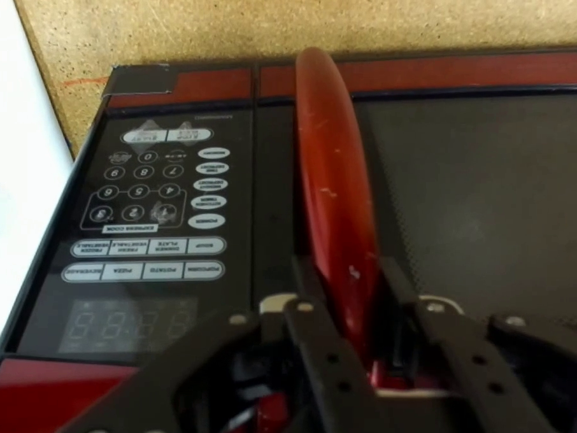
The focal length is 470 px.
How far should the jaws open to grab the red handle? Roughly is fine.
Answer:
24 mm
